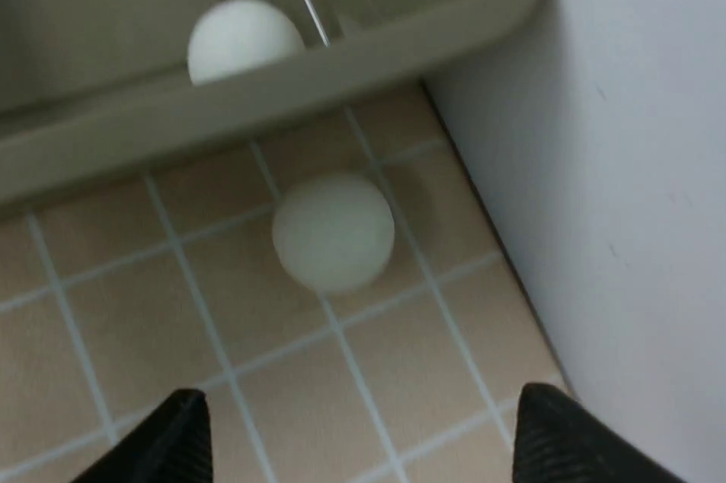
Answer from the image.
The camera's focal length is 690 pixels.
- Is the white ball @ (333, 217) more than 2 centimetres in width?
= Yes.
